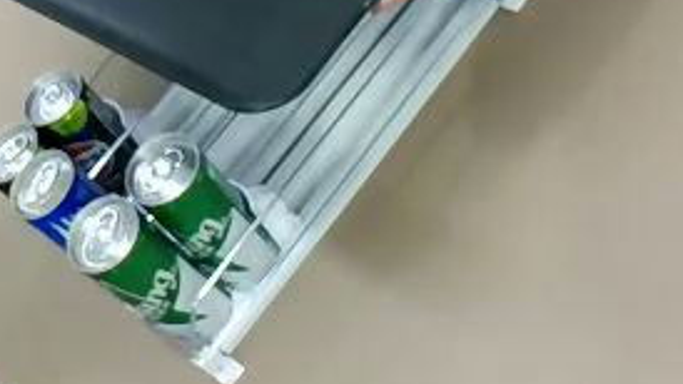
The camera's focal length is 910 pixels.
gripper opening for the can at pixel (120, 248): 4.6 centimeters.
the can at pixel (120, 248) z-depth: 52.7 centimeters.
